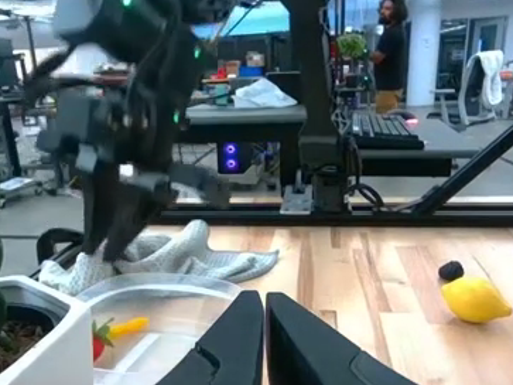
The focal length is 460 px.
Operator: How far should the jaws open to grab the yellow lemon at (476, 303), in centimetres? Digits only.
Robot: 5.1
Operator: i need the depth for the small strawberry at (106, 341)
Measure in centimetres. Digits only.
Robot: 46.5
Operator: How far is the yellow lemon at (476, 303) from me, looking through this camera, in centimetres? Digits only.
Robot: 46.7
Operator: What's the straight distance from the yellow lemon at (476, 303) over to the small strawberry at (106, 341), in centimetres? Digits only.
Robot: 38.1
